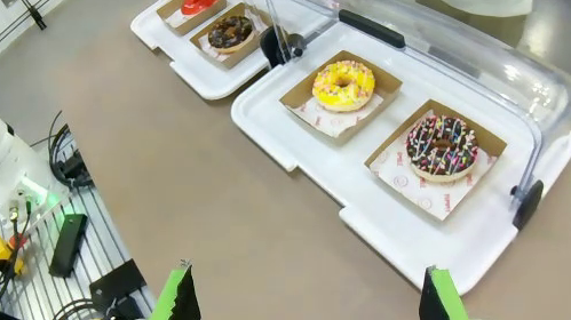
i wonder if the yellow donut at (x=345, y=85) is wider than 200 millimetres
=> No
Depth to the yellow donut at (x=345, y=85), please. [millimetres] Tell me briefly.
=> The yellow donut at (x=345, y=85) has a depth from the camera of 623 millimetres.
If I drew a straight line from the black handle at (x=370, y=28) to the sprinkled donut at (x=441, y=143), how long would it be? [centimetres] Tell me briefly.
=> distance from the black handle at (x=370, y=28) to the sprinkled donut at (x=441, y=143) is roughly 17.9 centimetres
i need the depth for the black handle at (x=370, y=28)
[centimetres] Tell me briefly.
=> The camera is separated from the black handle at (x=370, y=28) by 41.9 centimetres.
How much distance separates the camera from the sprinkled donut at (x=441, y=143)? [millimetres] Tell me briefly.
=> The z-distance from the camera to the sprinkled donut at (x=441, y=143) is 498 millimetres.
